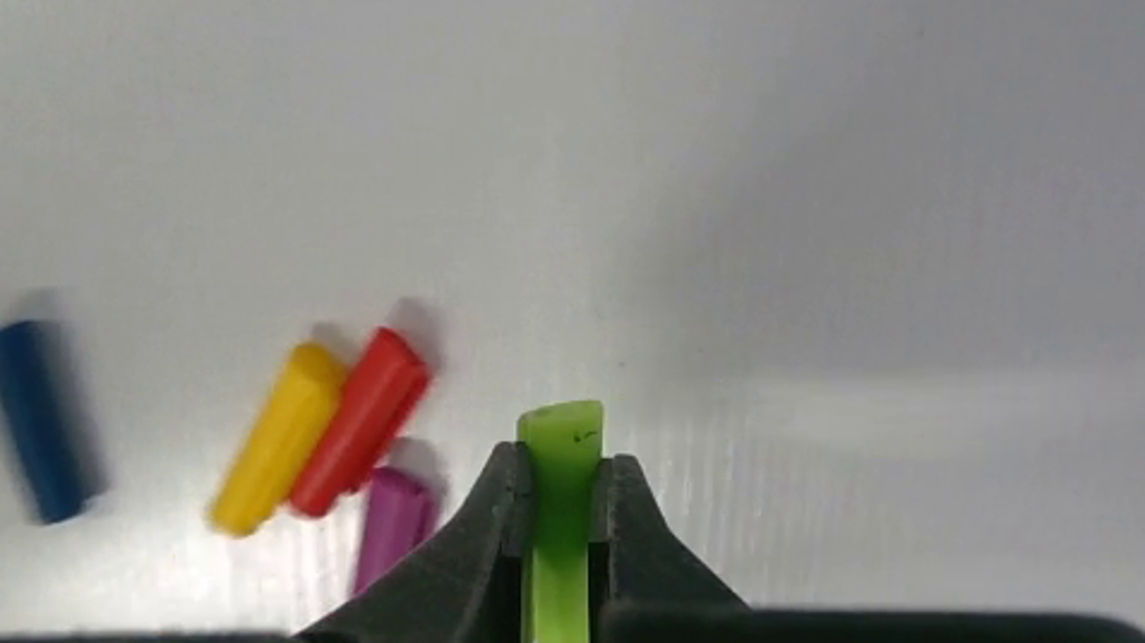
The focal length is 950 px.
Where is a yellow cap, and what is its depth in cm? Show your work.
Pixel: (306, 392)
Edge pixels: (233, 534), (328, 351)
Apparent span = √((328 - 233)² + (534 - 351)²) = 206 px
Real span ≈ 4.3 cm
Depth = focal length · real span / apparent span = 950 · 4.3 / 206 = 19.8 cm
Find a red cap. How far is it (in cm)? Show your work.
Pixel: (387, 385)
Edge pixels: (337, 416), (388, 448)
Apparent span = √((388 - 337)² + (448 - 416)²) = 60 px
Real span ≈ 1.2 cm
Depth = focal length · real span / apparent span = 950 · 1.2 / 60 = 19.0 cm
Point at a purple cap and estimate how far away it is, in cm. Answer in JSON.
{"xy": [402, 505], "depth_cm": 19.1}
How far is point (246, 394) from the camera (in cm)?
19.3
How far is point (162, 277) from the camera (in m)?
0.187
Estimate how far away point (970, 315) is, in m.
0.187
